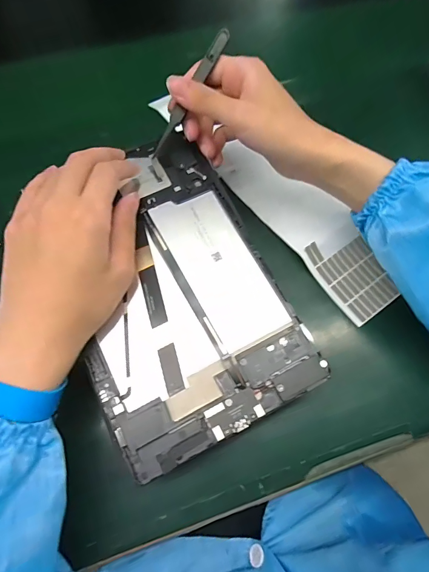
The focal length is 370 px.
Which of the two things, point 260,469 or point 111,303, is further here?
point 260,469

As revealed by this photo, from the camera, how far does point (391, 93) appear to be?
478 millimetres

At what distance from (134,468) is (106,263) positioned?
0.133 meters

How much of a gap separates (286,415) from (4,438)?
7.73 inches

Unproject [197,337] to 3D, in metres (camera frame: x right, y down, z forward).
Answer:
(-0.013, 0.037, 0.268)

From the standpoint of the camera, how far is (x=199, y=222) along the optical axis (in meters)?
0.299

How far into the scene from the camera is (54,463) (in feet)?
0.742

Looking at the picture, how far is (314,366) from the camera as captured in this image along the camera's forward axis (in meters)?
0.260

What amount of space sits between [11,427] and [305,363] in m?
0.188

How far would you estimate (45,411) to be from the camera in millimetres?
224

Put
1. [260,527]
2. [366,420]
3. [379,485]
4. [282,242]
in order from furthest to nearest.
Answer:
1. [379,485]
2. [260,527]
3. [282,242]
4. [366,420]

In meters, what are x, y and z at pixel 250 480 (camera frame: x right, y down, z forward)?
(0.028, 0.149, 0.282)

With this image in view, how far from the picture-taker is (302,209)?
35.2cm

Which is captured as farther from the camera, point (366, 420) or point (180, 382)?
point (366, 420)

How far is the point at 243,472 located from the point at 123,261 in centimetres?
18.5

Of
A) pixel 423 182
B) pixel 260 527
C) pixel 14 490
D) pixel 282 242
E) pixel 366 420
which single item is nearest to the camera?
pixel 14 490

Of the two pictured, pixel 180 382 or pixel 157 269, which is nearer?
pixel 180 382

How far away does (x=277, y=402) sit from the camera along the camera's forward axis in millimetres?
251

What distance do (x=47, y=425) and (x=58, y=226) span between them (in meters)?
0.123

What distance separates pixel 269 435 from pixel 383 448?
92 millimetres

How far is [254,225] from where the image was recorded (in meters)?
0.361

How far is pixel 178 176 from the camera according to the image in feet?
1.026

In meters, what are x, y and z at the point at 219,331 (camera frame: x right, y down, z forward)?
(0.003, 0.033, 0.268)
